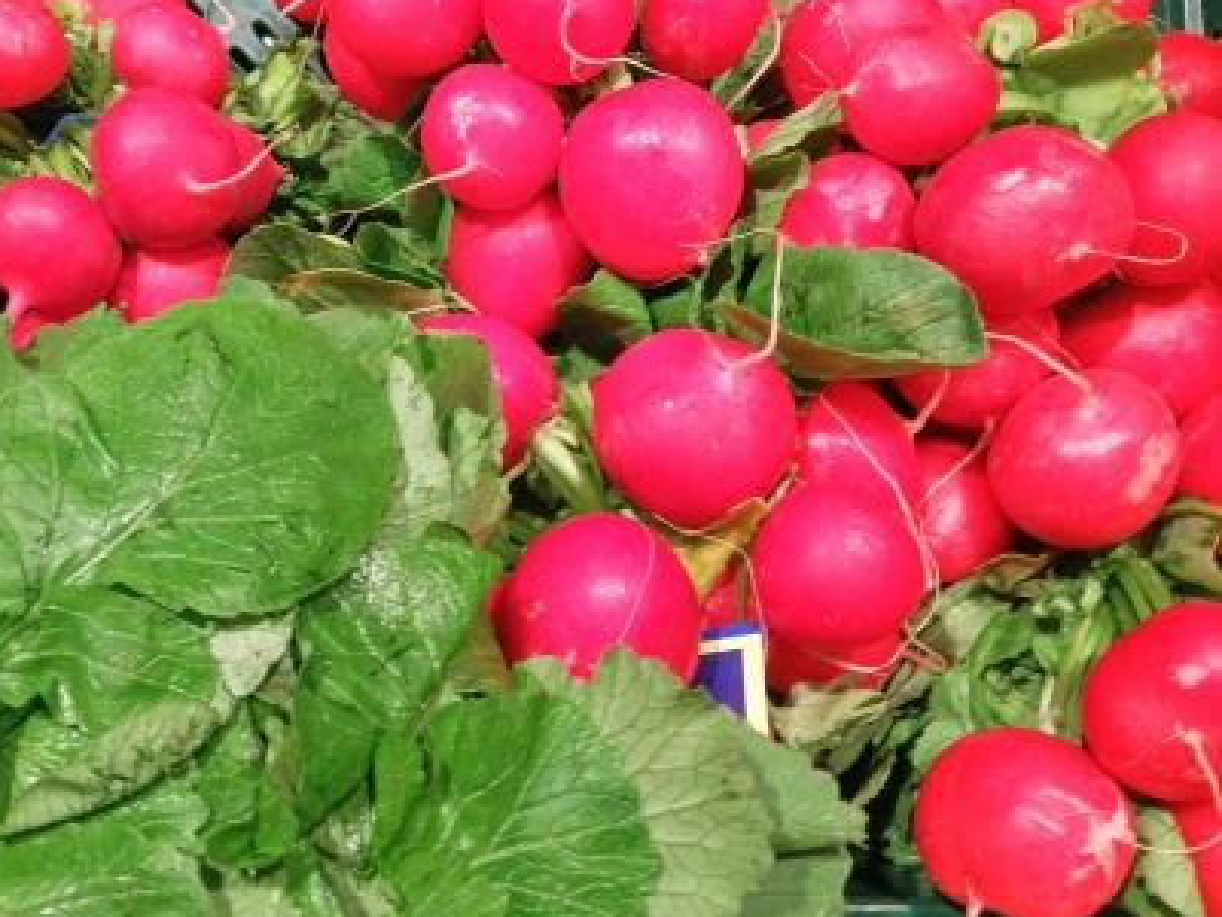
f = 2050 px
**I'd like to know the width of the red radish at <1025, 217>. (in cm) No need to be exact.**
Approximately 3 centimeters.

**Tell me how far into the scene the red radish at <1025, 217> sits, measured from the camera. (in cm) No need to be exact.**
The red radish at <1025, 217> sits about 34 centimeters away.

